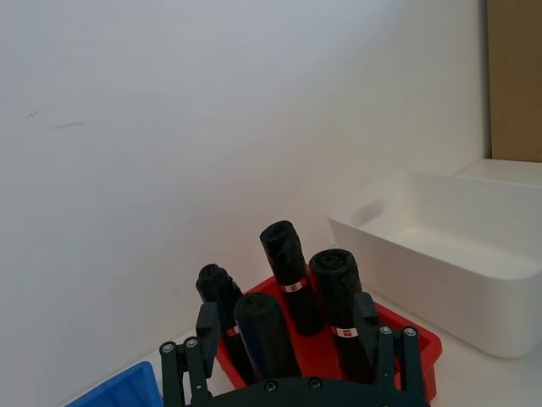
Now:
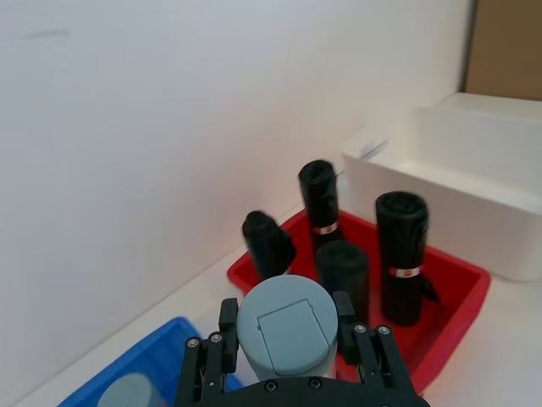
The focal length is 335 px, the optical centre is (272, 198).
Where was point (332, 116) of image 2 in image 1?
[330, 183]
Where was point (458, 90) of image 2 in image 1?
[485, 156]
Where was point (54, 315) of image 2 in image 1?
[52, 351]
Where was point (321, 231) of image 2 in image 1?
[286, 289]
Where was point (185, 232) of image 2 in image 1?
[178, 287]
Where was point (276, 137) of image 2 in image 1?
[269, 203]
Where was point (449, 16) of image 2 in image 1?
[457, 88]
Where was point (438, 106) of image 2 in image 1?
[460, 173]
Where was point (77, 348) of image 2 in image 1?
[69, 388]
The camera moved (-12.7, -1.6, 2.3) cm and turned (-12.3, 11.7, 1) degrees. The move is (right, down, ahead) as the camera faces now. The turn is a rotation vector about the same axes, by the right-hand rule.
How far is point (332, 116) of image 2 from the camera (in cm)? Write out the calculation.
In image 1: (330, 183)
Lens distortion: small
Without the rotation = (330, 183) rotated by (12.3, -11.7, -1) degrees = (261, 109)
Parallax in x = 261 - 332 = -71 px
Pixels from centre = 261 - 272 = -11 px
Depth = (focal length * move right - pixels from centre * move ahead) / parallax = (335 * (-12.7) - (-11) * 2.3) / (-71) = (-4254.5 - (-25.3)) / (-71) = -4229.2 / (-71) = 59.6 cm
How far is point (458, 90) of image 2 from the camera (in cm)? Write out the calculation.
In image 1: (485, 156)
Lens distortion: small
Without the rotation = (485, 156) rotated by (12.3, -11.7, -1) degrees = (405, 85)
Parallax in x = 405 - 458 = -53 px
Pixels from centre = 405 - 272 = 133 px
Depth = (focal length * move right - pixels from centre * move ahead) / parallax = (335 * (-12.7) - 133 * 2.3) / (-53) = (-4254.5 - 305.9) / (-53) = -4560.4 / (-53) = 86.0 cm
